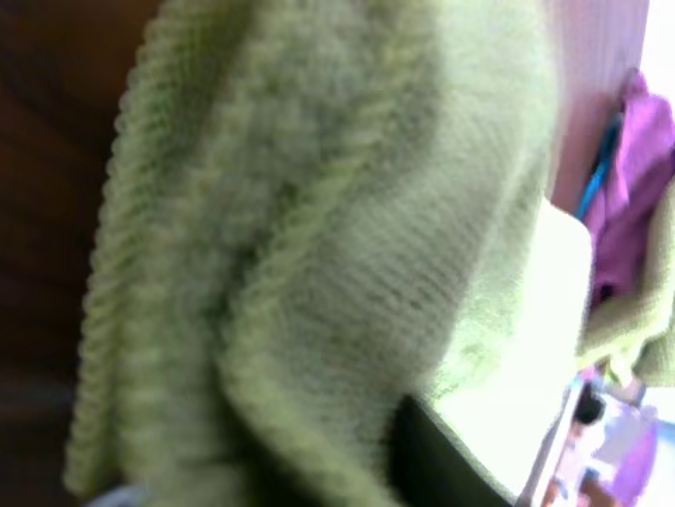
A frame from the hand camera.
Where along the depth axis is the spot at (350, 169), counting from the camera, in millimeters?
62 mm
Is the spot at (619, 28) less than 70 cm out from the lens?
Yes
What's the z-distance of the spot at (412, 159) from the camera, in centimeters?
7 cm
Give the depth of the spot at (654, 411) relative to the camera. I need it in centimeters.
105 cm
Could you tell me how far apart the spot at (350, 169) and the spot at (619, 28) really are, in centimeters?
32 cm
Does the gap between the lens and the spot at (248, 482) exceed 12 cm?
No
